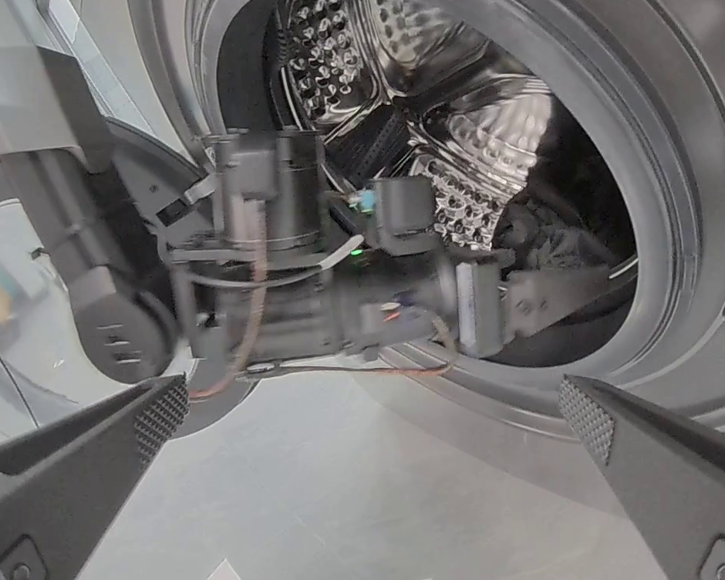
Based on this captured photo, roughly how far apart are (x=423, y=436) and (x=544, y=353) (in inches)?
16.38

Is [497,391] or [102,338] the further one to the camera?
[497,391]

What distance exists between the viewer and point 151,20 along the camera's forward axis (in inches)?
8.47

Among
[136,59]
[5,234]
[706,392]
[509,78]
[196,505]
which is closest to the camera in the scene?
[706,392]

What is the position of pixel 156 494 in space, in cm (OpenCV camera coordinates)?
(-42.6, 45.7, 79.2)

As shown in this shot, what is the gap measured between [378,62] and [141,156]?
0.362 m

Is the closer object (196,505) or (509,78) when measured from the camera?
(509,78)

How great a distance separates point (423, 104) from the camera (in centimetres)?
51.7

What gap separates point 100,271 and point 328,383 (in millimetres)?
658

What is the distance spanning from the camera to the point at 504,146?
49.1cm

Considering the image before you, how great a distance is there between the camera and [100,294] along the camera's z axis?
0.178 metres

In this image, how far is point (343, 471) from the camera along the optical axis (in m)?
0.658

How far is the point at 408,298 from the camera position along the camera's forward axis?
0.664ft

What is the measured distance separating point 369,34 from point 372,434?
0.624 meters

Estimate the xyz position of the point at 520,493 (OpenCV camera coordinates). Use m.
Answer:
(0.204, 0.278, 0.507)

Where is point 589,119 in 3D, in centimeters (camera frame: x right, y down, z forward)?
(6.9, -4.8, 10.2)

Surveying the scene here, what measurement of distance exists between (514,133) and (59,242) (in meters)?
0.487

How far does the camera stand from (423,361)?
38.0cm

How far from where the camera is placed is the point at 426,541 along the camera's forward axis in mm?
524

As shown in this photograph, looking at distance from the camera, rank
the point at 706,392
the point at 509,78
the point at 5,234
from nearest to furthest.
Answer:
1. the point at 706,392
2. the point at 5,234
3. the point at 509,78

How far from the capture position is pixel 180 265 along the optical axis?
191 millimetres

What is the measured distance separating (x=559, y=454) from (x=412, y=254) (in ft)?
0.878
